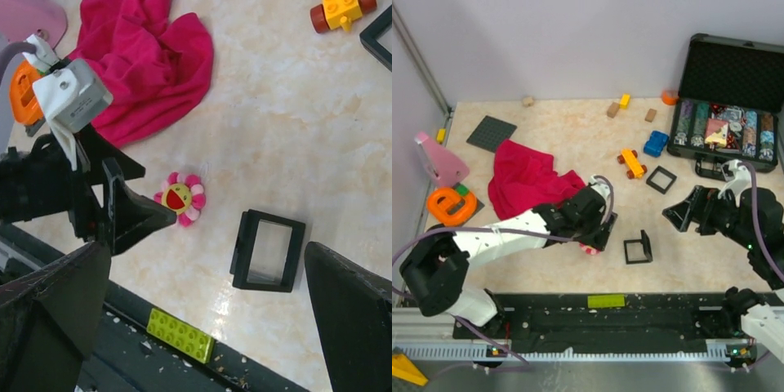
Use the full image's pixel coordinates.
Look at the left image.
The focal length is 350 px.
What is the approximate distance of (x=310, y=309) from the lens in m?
0.334

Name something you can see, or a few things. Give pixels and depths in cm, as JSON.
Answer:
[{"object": "brooch", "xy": [180, 197], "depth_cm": 42.7}, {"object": "green brick", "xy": [181, 334], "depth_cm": 42.1}]

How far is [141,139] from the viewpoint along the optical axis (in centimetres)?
51.5

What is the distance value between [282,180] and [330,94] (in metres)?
0.102

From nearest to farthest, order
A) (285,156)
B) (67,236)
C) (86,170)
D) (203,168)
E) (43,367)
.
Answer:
(43,367)
(86,170)
(285,156)
(203,168)
(67,236)

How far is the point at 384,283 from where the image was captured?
0.311ft

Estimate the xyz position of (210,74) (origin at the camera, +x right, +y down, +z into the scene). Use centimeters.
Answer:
(1.9, -15.6, 45.4)

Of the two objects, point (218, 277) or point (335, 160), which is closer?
point (335, 160)

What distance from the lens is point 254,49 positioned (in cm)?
42.6

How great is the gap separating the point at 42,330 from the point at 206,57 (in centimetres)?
42.3

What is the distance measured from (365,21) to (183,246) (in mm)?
317

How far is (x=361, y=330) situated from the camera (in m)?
0.089

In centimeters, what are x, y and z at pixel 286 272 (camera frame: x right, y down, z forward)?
(8.9, 7.5, 34.0)

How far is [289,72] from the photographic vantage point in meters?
0.392

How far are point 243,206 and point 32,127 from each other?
19.26 inches

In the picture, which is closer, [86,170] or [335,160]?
[86,170]

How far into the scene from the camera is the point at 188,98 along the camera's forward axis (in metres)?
0.454

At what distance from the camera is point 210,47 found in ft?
1.504
